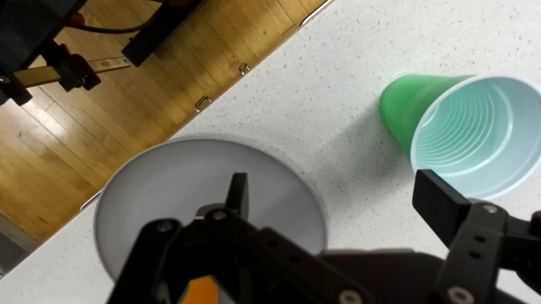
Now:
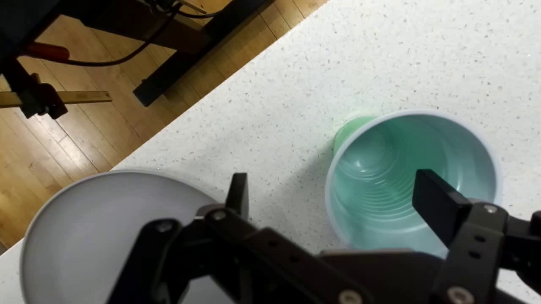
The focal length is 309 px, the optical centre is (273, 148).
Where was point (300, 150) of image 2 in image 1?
[349, 108]
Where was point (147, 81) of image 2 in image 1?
[135, 40]
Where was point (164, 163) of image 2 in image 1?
[222, 128]
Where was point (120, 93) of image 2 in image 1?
[106, 54]
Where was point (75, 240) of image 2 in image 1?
[141, 204]
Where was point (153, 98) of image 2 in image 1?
[144, 57]
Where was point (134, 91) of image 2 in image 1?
[122, 51]
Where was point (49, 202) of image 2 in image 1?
[118, 172]
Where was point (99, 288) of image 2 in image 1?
hidden
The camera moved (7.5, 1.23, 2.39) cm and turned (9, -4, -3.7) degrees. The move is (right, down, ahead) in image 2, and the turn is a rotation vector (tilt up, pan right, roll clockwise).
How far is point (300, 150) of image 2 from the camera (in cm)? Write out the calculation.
Same point in image 1: (349, 108)
Lens distortion: small
With the camera's turn undone = (349, 108) rotated by (-9, 4, 3.7) degrees = (373, 162)
Disparity in x = 373 − 300 = 73 px
Pixels from centre = 373 − 273 = 100 px
Depth = (focal length × move right − pixels from centre × move ahead) ÷ disparity = (309 × 7.5 − 100 × 2.39) ÷ 73 = (2317.5 − 239) ÷ 73 = 2078.5 ÷ 73 = 28.5 cm
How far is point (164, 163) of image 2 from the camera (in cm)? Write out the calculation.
Same point in image 1: (222, 128)
Lens distortion: small
With the camera's turn undone = (222, 128) rotated by (-9, 4, 3.7) degrees = (244, 174)
Disparity in x = 244 − 164 = 80 px
Pixels from centre = 244 − 273 = -29 px
Depth = (focal length × move right − pixels from centre × move ahead) ÷ disparity = (309 × 7.5 − (-29) × 2.39) ÷ 80 = (2317.5 − (-69.31)) ÷ 80 = 2386.81 ÷ 80 = 29.8 cm
